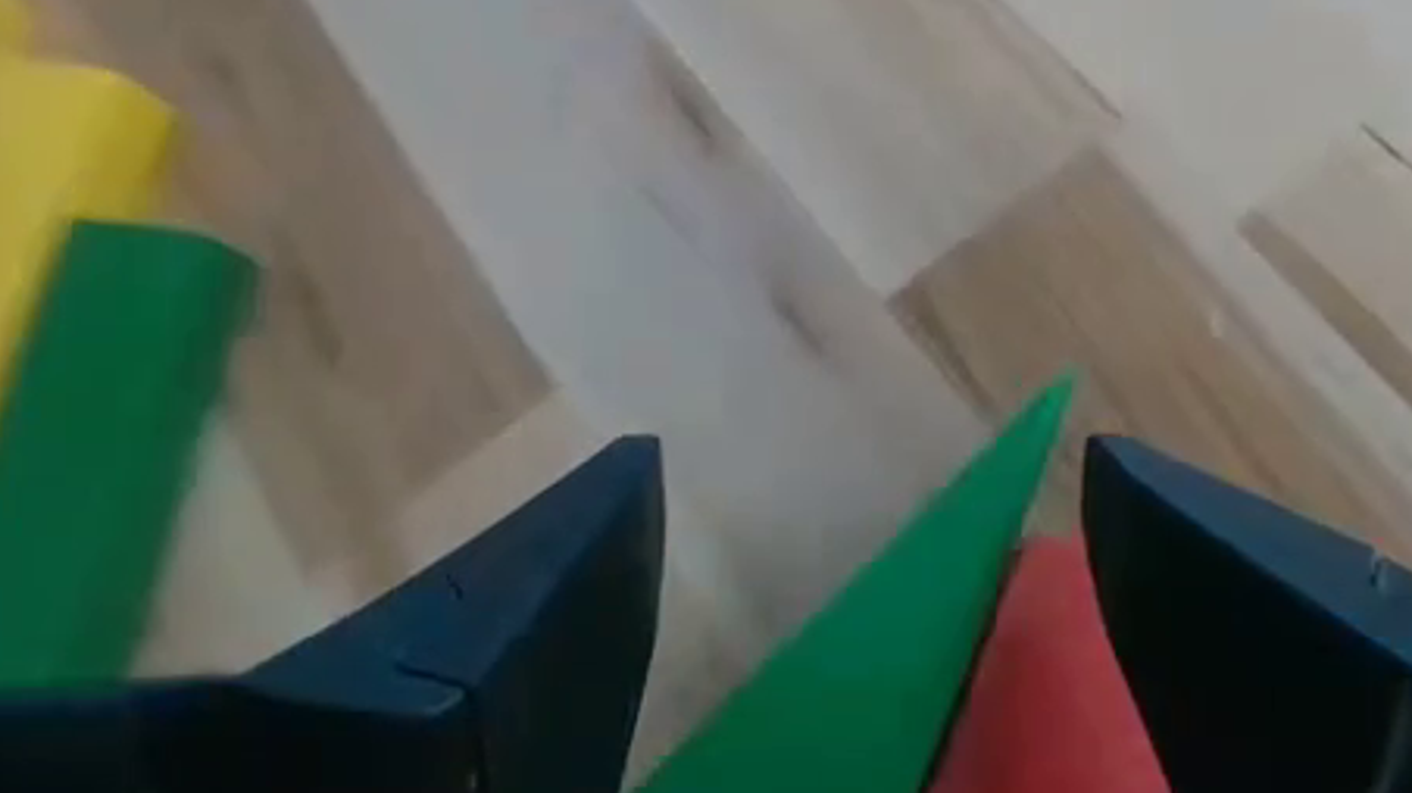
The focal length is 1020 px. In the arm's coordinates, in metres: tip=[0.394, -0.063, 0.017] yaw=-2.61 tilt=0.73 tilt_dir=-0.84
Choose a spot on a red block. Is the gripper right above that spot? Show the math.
Red block: pixel (1054, 707)
Where the gripper would land: (906, 510)
Offset right in the image ≈ 0.017 m
Offset up in the image ≈ -0.024 m
Image right, in the arm's axes = (cos(yaw), sin(yaw)) = (cos(-2.61), sin(-2.61)) = (-0.862, -0.507)
Image up, in the arm's axes = (-sin(yaw), cos(yaw)) = (0.507, -0.862)
Move = offset right × image right + offset up × image up = 0.017 × (-0.862, -0.507) + (-0.024) × (0.507, -0.862) = (-0.027, 0.012) m
Goal = tip + move = (0.394, -0.063) + (-0.027, 0.012) = (0.367, -0.051) m
Length of the move = √((-0.027)² + 0.012²) = 0.030 m
Lined up (within 0.02 m)? 0.030 ≥ 0.02, so no
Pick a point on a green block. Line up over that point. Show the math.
Green block: pixel (851, 660)
Where the gripper would land: (906, 510)
Offset right in the image ≈ -0.003 m
Offset up in the image ≈ -0.019 m
Image right, in the arm's axes = (cos(yaw), sin(yaw)) = (cos(-2.61), sin(-2.61)) = (-0.862, -0.507)
Image up, in the arm's axes = (-sin(yaw), cos(yaw)) = (0.507, -0.862)
Move = offset right × image right + offset up × image up = -0.003 × (-0.862, -0.507) + (-0.019) × (0.507, -0.862) = (-0.007, 0.018) m
Goal = tip + move = (0.394, -0.063) + (-0.007, 0.018) = (0.387, -0.045) m
Length of the move = √((-0.007)² + 0.018²) = 0.019 m
Lined up before moving (within 0.02 m)? 0.019 < 0.02, so yes
